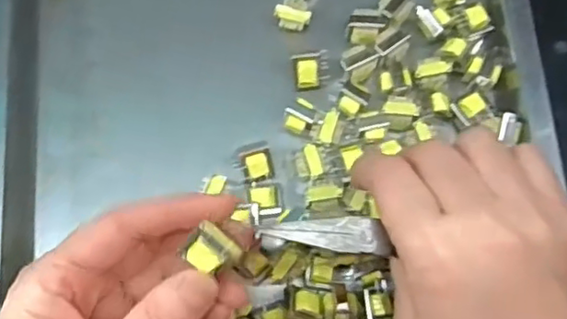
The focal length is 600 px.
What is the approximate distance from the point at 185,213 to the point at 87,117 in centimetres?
12.8

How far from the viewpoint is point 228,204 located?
231 millimetres

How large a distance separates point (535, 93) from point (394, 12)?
0.283 ft

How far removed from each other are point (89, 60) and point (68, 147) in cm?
5.1

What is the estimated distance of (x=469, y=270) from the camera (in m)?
0.21

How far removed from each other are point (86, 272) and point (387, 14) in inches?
8.04

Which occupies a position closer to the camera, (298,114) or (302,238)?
(302,238)

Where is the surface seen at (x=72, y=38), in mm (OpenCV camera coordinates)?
(-117, -67, 336)

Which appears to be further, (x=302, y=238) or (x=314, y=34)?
(x=314, y=34)

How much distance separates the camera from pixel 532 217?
0.716ft

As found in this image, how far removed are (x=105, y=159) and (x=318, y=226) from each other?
0.15m

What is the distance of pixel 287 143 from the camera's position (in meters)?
0.32

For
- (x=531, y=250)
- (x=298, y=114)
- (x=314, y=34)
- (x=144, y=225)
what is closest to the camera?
(x=531, y=250)

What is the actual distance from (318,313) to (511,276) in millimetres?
105

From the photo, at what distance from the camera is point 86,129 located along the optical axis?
0.33 metres

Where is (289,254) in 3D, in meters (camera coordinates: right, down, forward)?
(0.003, 0.045, 0.291)

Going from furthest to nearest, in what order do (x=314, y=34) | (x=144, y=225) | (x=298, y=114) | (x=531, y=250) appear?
(x=314, y=34) → (x=298, y=114) → (x=144, y=225) → (x=531, y=250)

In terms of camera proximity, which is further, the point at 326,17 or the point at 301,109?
the point at 326,17

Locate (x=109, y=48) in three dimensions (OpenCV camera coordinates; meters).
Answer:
(-0.098, -0.063, 0.341)

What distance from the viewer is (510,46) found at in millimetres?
330

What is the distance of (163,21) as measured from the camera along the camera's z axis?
0.35m

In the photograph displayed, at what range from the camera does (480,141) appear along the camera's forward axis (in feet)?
0.79

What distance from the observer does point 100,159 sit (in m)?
0.32
